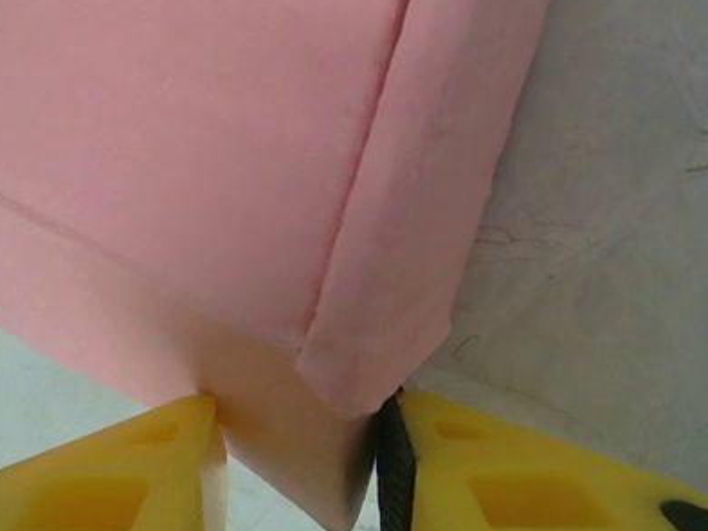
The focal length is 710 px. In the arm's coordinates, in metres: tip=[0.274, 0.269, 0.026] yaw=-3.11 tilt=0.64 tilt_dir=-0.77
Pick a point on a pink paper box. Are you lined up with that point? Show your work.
Pink paper box: pixel (226, 40)
Going straight down, the gripper lands at: (307, 431)
Error right in the picture ≈ 0.003 m
Error up in the picture ≈ 0.048 m
Picture right, in the arm's axes = (cos(yaw), sin(yaw)) = (cos(-3.11), sin(-3.11)) = (-1.000, -0.032)
Picture up, in the arm's axes = (-sin(yaw), cos(yaw)) = (0.032, -1.000)
Move = error right · picture right + error up · picture up = 0.003 · (-1.000, -0.032) + 0.048 · (0.032, -1.000) = (-0.001, -0.048) m
Goal = tip + move = (0.274, 0.269) + (-0.001, -0.048) = (0.273, 0.221) m
Distance to move = √((-0.001)² + (-0.048)²) = 0.048 m
Lined up (within 0.02 m)? 0.048 ≥ 0.02, so no
